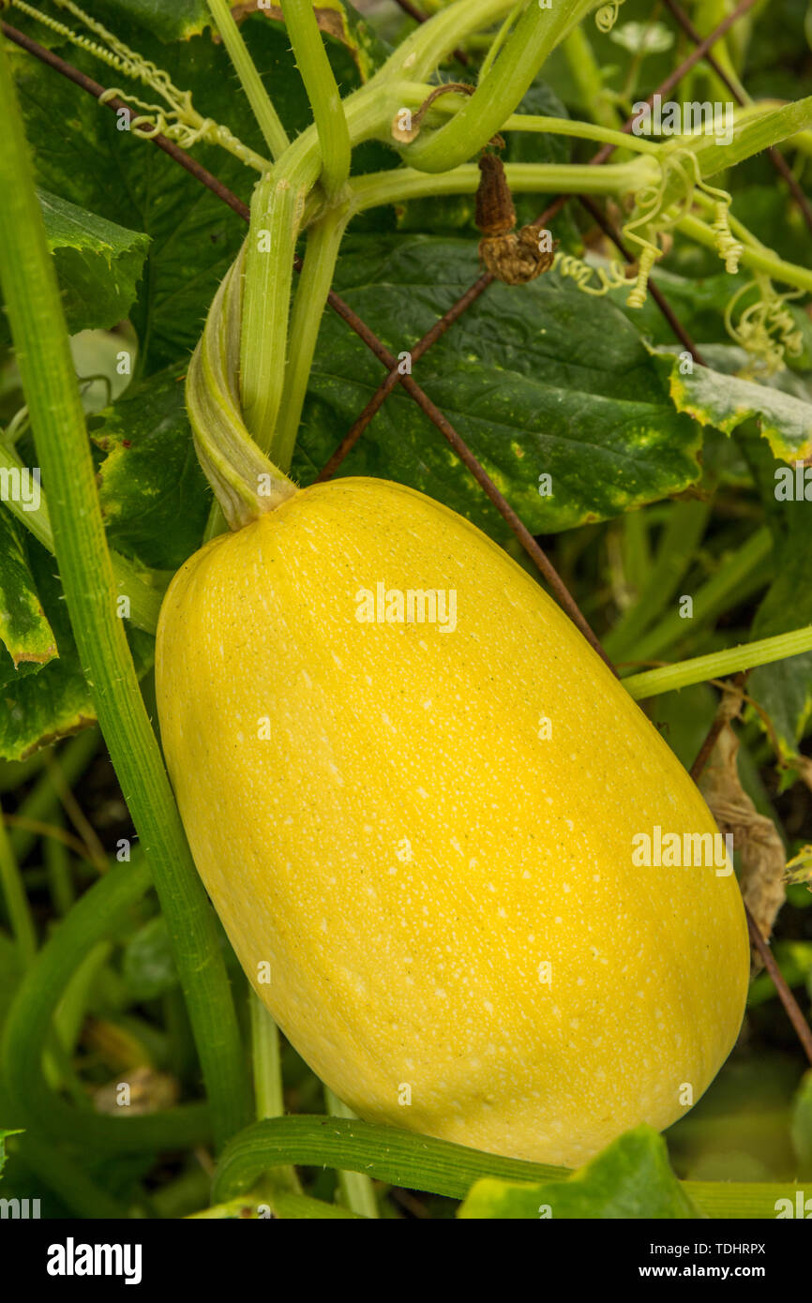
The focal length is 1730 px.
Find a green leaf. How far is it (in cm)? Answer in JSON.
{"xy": [497, 393], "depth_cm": 59.7}
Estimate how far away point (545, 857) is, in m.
0.489
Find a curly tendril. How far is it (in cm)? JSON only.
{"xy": [674, 214], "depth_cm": 57.9}
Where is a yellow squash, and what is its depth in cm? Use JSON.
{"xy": [443, 832], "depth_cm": 48.5}
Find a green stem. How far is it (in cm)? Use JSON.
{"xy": [514, 172], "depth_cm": 57.0}
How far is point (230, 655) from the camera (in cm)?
49.6
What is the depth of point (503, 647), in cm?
50.2
